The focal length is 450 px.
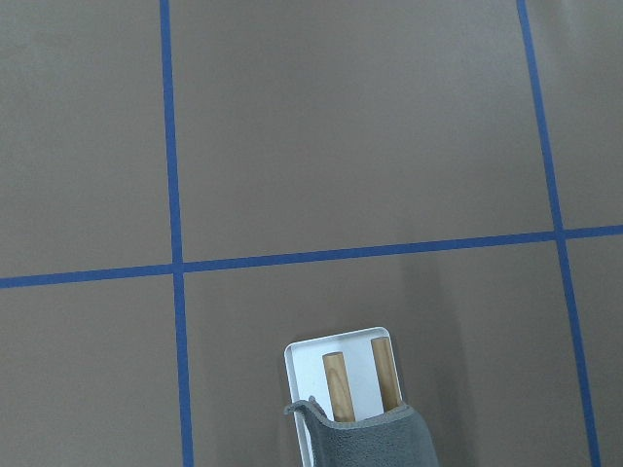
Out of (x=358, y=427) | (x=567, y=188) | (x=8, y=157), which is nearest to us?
(x=358, y=427)

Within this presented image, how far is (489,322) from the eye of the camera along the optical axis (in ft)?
1.521

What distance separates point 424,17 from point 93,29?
1.180 feet

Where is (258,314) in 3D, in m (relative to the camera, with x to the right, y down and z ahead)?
(-0.053, 0.079, 0.450)

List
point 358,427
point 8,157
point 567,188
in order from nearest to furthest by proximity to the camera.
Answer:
1. point 358,427
2. point 8,157
3. point 567,188

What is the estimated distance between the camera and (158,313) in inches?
17.47

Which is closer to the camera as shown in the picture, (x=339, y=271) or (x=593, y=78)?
(x=339, y=271)

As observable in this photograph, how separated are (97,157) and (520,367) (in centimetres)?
48.1

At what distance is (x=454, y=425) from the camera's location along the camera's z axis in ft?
1.467

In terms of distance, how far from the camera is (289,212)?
466mm

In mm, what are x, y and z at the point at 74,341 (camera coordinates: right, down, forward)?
(-229, 102, 435)

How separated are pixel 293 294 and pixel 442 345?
0.159m

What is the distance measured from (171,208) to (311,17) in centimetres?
25.8

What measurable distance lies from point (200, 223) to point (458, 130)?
11.49 inches

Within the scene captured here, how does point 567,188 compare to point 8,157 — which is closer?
point 8,157

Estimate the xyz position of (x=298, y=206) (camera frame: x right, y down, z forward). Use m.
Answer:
(-0.014, -0.030, 0.467)

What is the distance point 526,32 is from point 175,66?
0.391 metres

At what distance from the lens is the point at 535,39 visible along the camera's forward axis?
50.8 cm

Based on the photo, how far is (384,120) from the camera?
485 millimetres

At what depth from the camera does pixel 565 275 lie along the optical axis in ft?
1.558

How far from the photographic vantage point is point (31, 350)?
1.415 ft

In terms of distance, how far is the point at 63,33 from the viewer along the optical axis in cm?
47.7

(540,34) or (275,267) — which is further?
(540,34)
